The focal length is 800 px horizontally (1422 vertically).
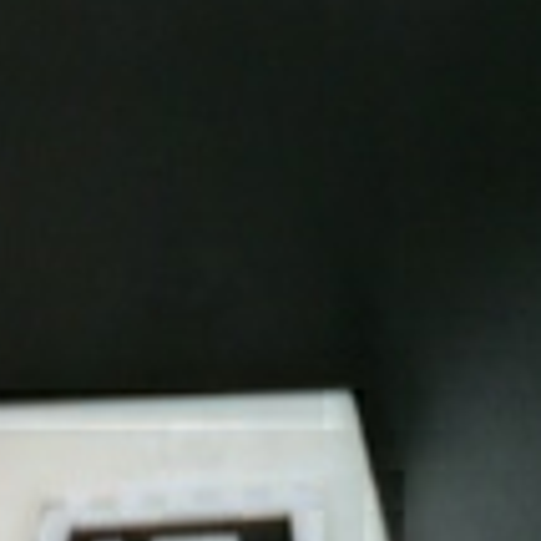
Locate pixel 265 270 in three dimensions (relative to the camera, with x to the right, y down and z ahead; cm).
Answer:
(-0.1, 0.0, 10.3)

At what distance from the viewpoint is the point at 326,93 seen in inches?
3.92

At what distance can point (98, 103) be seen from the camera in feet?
0.322

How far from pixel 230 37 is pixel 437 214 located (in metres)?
0.029

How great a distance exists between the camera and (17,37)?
0.316ft

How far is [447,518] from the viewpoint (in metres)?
0.110

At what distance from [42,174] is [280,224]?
30mm

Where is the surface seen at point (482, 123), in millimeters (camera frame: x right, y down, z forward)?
(27, -10, 101)

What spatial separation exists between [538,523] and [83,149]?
0.221 ft

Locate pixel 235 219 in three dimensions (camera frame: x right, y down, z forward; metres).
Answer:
(-0.005, -0.004, 0.101)

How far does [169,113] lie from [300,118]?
16mm

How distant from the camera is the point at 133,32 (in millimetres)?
97

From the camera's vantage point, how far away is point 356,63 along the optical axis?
9.9cm

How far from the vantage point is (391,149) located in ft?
0.332

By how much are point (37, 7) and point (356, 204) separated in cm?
4.2

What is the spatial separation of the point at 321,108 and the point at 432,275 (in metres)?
0.019

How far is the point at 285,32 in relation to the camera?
0.098 m

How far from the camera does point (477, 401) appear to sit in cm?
10.7
